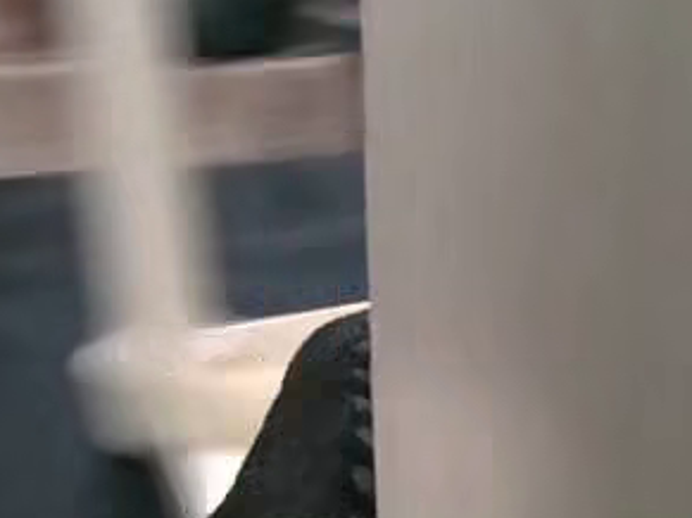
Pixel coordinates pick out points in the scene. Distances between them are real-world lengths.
The straight-line distance between pixel (274,514) and pixel (671,283) is 0.030 m.
Pixel (338,516) is at a depth of 0.062 m.
The depth at pixel (536,502) is 0.051 m.
